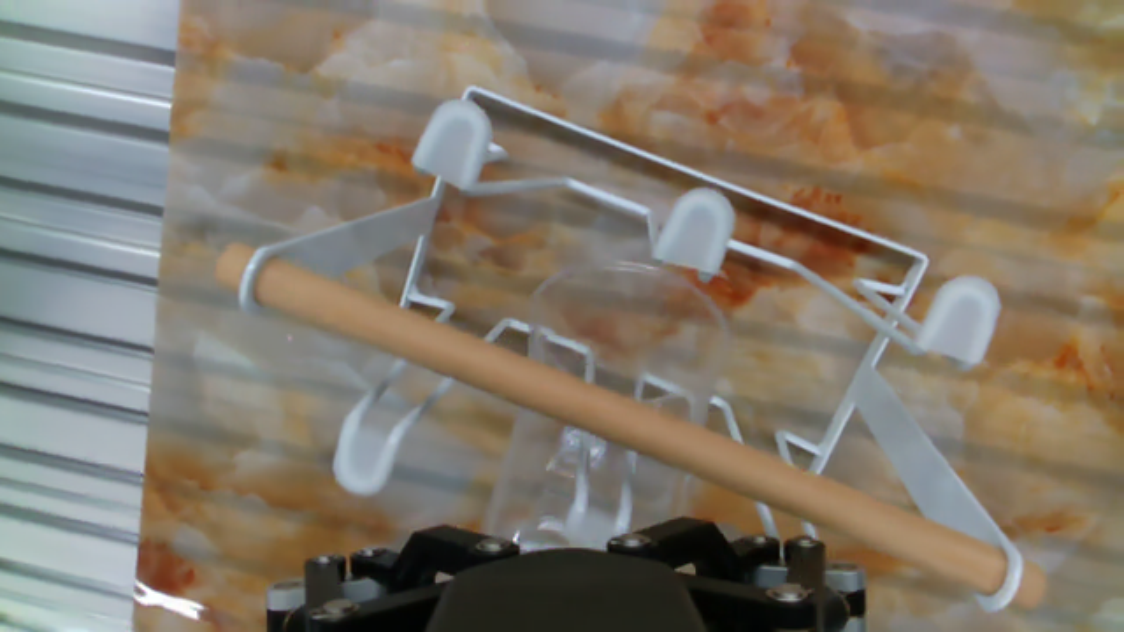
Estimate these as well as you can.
Question: What is the length of the wooden rod at its widest or tallest, whichever is longer (mm)? Reply in plain English.
Answer: About 224 millimetres.

Question: How wide is the wooden rod, for grasping purposes (mm)? Reply in plain English.
Answer: The wooden rod: about 12 millimetres.

Question: What's the distance from my viewpoint to the wooden rod (mm)? Reply in plain English.
Answer: Around 226 millimetres.

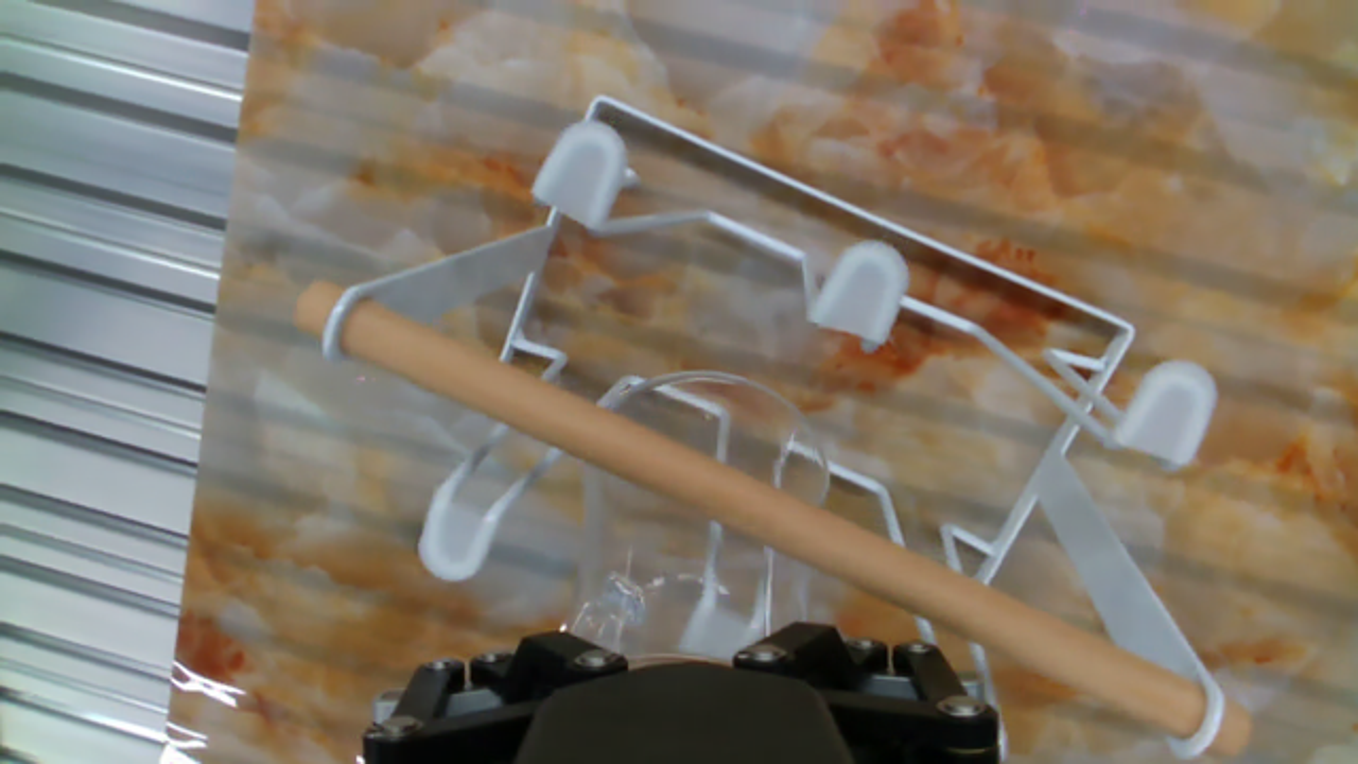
Question: What's the distance from my viewpoint to the wooden rod (mm)? Reply in plain English.
Answer: Around 227 millimetres.

